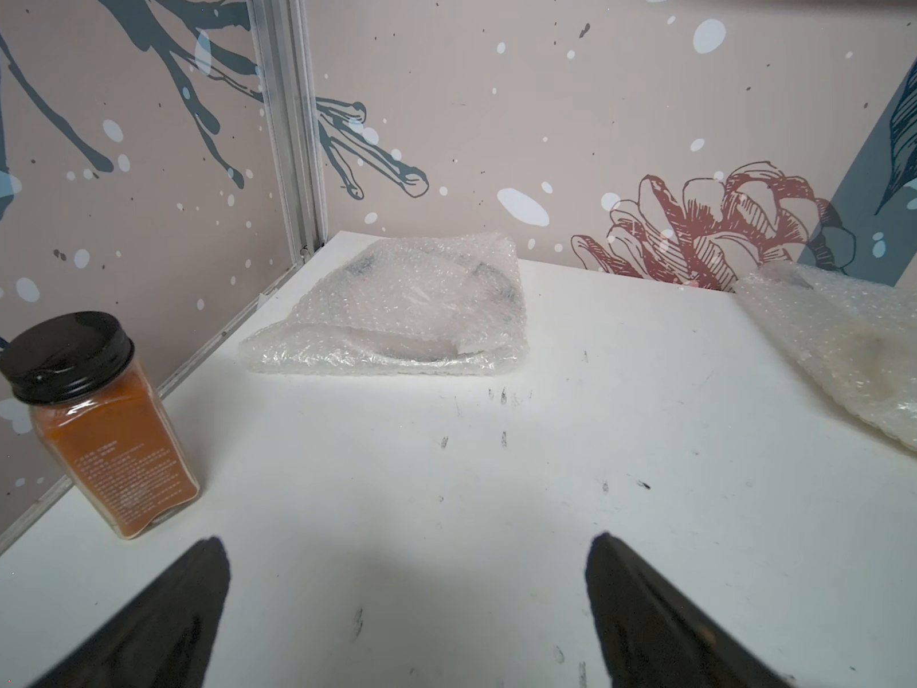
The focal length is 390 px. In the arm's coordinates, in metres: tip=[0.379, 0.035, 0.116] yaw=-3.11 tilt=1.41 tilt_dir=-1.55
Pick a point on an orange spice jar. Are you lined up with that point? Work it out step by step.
Orange spice jar: at (95, 417)
Going straight down, the gripper lands: below the picture
Offset right in the picture ≈ -0.130 m
Offset up in the picture ≈ 0.068 m
Picture right, in the arm's axes = (cos(yaw), sin(yaw)) = (cos(-3.11), sin(-3.11)) = (-1.000, -0.032)
Picture up, in the arm's axes = (-sin(yaw), cos(yaw)) = (0.032, -1.000)
Move = offset right × picture right + offset up × picture up = -0.130 × (-1.000, -0.032) + 0.068 × (0.032, -1.000) = (0.132, -0.064) m
New position = tip + move = (0.379, 0.035) + (0.132, -0.064) = (0.511, -0.029) m
Distance to move = √(0.132² + (-0.064)²) = 0.147 m
Lined up (within 0.02 m)? 0.147 ≥ 0.02, so no
